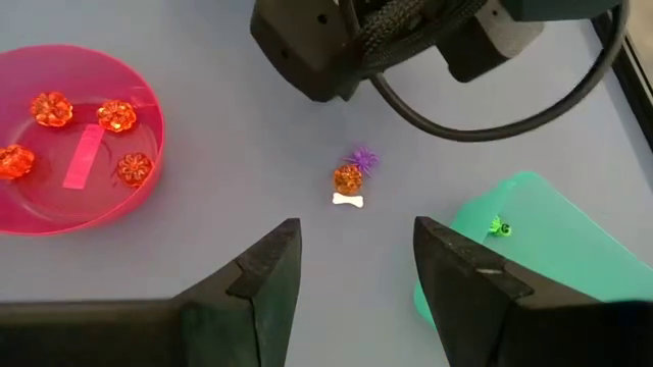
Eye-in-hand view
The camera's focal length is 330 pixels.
the purple spider side-to-side offset relative to the gripper (meters; positive means right): +0.022
lateral correction for the pink bowl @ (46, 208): left
measured fingertip distance to the white bone (meters): 0.159
the pink bowl distance along gripper axis (meters): 0.100
